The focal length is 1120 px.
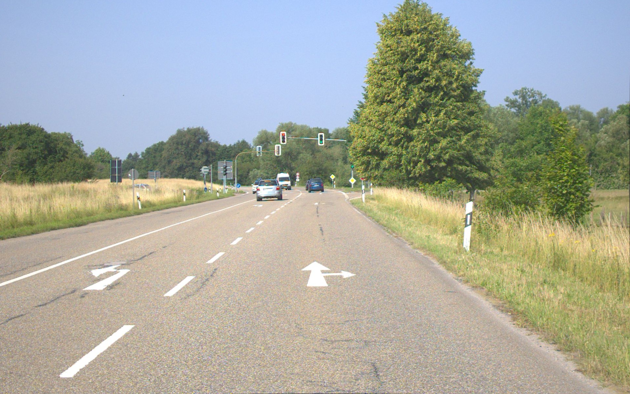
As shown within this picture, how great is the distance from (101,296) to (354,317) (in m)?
3.97

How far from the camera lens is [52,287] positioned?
1586 centimetres

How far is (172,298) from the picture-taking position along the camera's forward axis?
14164 mm

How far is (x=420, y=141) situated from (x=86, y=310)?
63626mm

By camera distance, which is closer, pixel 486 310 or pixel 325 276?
pixel 486 310

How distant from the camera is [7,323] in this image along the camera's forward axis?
38.6 feet

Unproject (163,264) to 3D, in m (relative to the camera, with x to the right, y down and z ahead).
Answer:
(-2.66, 1.27, 20.04)

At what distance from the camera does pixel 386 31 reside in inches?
3124

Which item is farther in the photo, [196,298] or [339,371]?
[196,298]

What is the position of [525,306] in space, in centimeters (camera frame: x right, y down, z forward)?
(241, 128, 1276)

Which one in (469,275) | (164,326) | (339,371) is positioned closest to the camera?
(339,371)

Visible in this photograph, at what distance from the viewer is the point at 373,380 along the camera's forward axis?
27.7ft

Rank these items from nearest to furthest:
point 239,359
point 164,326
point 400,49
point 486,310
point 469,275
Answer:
point 239,359 < point 164,326 < point 486,310 < point 469,275 < point 400,49

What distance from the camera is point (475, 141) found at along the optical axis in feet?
248

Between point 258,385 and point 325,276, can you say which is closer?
point 258,385

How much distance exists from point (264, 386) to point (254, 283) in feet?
26.4

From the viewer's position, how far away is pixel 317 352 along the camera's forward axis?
9834 mm

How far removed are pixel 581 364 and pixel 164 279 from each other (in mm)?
8952

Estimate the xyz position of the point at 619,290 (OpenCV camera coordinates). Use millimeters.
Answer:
(4294, 1353, 15727)

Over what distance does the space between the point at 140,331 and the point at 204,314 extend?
1.53 meters

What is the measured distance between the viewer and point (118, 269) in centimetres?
1903

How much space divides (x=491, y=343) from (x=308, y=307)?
3.33 meters

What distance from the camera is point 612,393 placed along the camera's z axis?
26.4 ft
